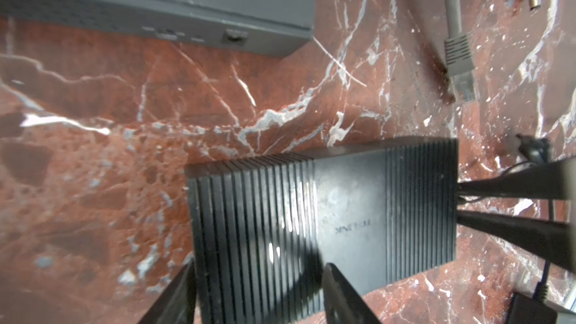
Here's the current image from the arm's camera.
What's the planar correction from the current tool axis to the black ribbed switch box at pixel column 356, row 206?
right: 0.044 meters and up: 0.022 meters
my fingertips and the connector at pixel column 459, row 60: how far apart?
0.169 meters
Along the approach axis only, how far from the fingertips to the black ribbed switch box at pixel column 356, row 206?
0.016 meters
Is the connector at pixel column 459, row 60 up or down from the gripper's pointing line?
up
